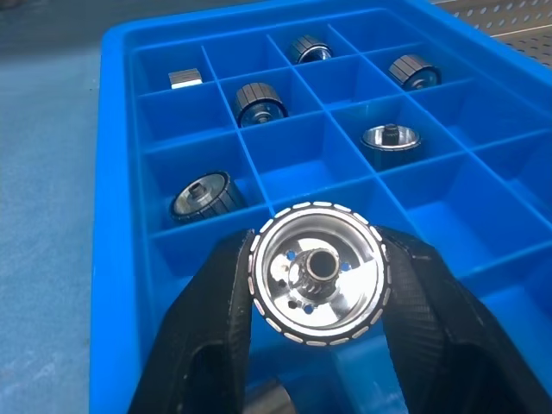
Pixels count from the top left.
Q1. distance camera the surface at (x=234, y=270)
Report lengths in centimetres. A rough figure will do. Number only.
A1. 8

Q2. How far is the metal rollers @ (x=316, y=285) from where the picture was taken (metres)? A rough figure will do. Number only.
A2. 0.09

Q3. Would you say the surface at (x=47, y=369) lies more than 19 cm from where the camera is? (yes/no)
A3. no

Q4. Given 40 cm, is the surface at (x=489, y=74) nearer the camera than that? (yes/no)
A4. yes

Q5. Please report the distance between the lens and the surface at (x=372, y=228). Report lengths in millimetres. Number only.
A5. 92

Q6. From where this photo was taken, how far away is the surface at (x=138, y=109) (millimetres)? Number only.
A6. 199

